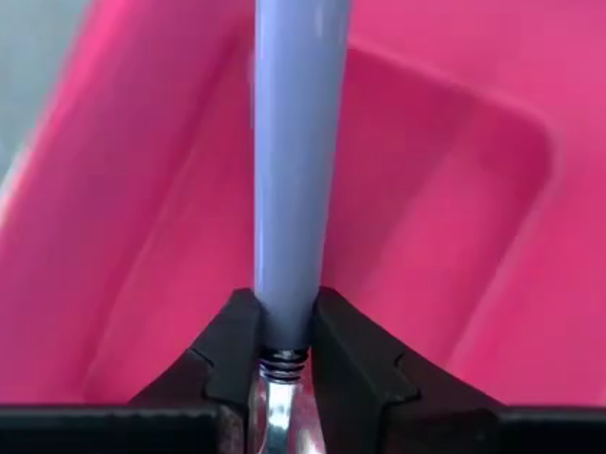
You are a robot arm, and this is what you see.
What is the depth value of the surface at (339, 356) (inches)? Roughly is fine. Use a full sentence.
The surface at (339, 356) sits 3 in from the camera.

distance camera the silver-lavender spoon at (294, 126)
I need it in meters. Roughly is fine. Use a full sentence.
The distance from the camera to the silver-lavender spoon at (294, 126) is 0.08 m.

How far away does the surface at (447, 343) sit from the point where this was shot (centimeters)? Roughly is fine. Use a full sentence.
In camera coordinates, the surface at (447, 343) has a depth of 14 cm.

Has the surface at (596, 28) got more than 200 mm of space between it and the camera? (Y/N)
N

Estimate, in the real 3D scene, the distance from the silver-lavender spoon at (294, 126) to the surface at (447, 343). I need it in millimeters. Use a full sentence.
distance from the silver-lavender spoon at (294, 126) to the surface at (447, 343) is roughly 93 mm

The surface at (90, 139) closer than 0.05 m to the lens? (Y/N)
N

